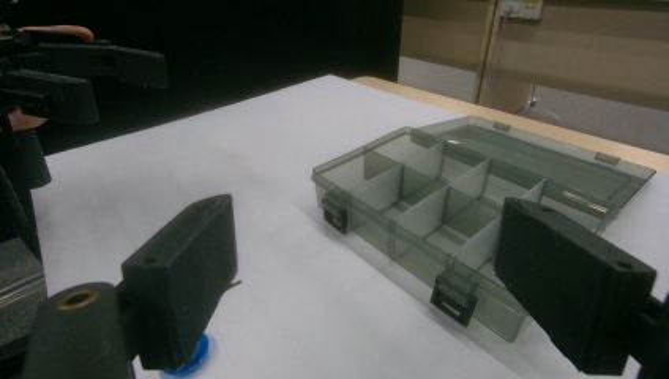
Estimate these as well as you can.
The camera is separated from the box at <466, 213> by 27 centimetres.
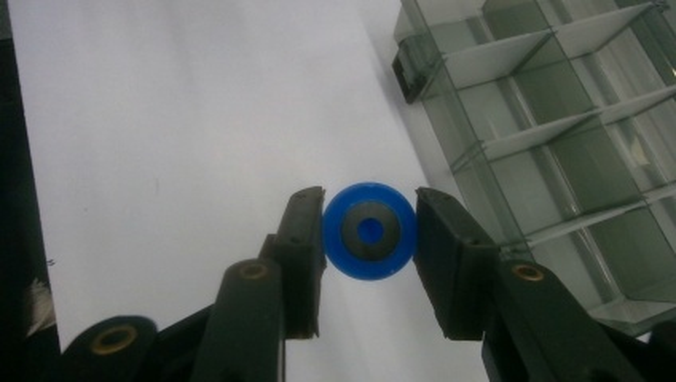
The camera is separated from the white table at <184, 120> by 19 centimetres.
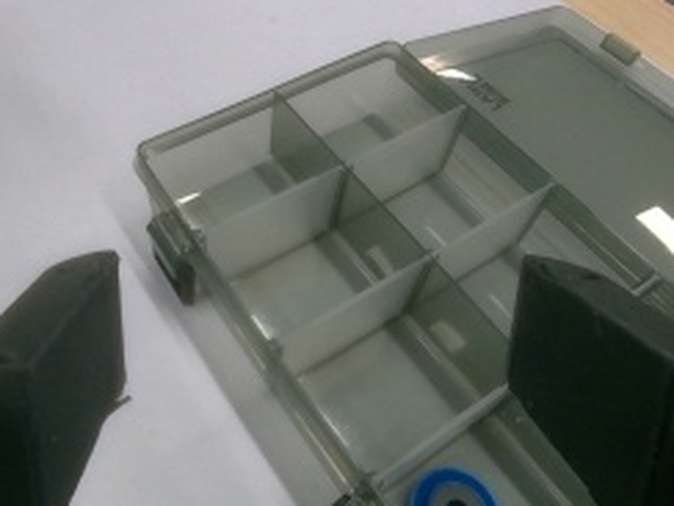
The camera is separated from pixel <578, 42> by 34 centimetres.
